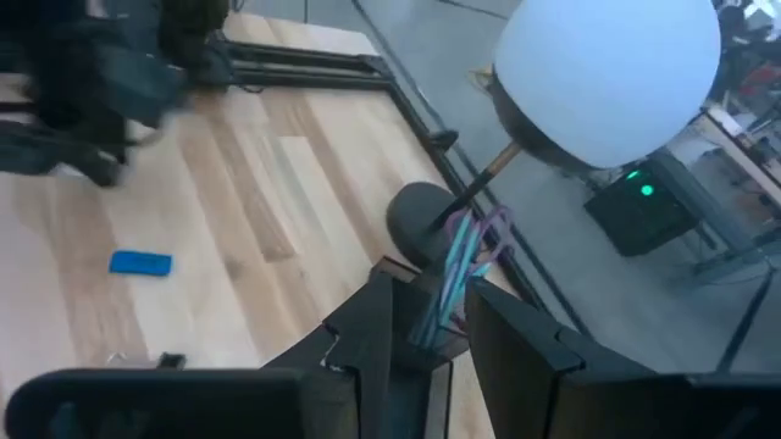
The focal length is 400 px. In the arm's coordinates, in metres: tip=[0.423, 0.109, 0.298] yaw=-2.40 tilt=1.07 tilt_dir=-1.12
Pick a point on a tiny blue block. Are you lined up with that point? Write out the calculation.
Tiny blue block: pixel (131, 262)
Going straight down, the gripper lands: below the image
Offset right in the image ~ -0.121 m
Offset up in the image ~ 0.140 m
Image right, in the arm's axes = (cos(yaw), sin(yaw)) = (cos(-2.40), sin(-2.40)) = (-0.737, -0.675)
Image up, in the arm's axes = (-sin(yaw), cos(yaw)) = (0.675, -0.737)
Move = offset right * image right + offset up * image up = -0.121 * (-0.737, -0.675) + 0.140 * (0.675, -0.737) = (0.184, -0.022) m
Goal = tip + move = (0.423, 0.109) + (0.184, -0.022) = (0.607, 0.087) m
Length of the move = sqrt(0.184**2 + (-0.022)**2) = 0.185 m
Lined up (within 0.02 m)? 0.185 >= 0.02, so no
